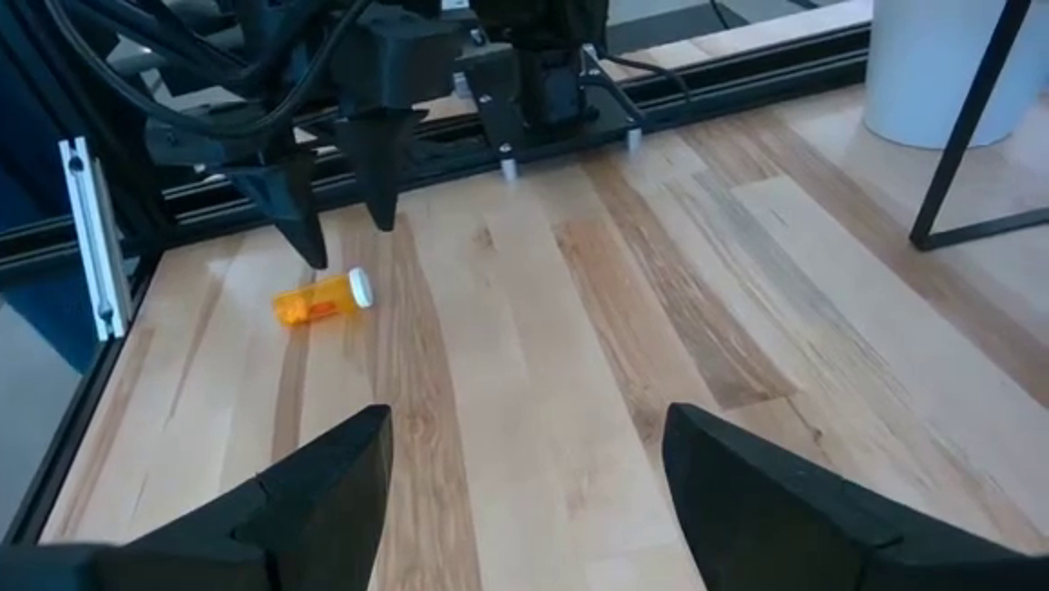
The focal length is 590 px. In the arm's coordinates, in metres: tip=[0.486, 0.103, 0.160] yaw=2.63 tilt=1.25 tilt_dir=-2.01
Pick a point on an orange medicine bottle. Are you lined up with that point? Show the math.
Orange medicine bottle: pixel (337, 296)
Spot straight below the gripper: below the picture
Gap right in the picture ≈ -0.136 m
Gap up in the picture ≈ 0.248 m
Picture right, in the arm's axes = (cos(yaw), sin(yaw)) = (cos(2.63), sin(2.63)) = (-0.872, 0.490)
Picture up, in the arm's axes = (-sin(yaw), cos(yaw)) = (-0.490, -0.872)
Move = gap right × picture right + gap up × picture up = -0.136 × (-0.872, 0.490) + 0.248 × (-0.490, -0.872) = (-0.003, -0.283) m
New position = tip + move = (0.486, 0.103) + (-0.003, -0.283) = (0.483, -0.180) m
Length of the move = √((-0.003)² + (-0.283)²) = 0.283 m
Lined up (within 0.02 m)? 0.283 ≥ 0.02, so no
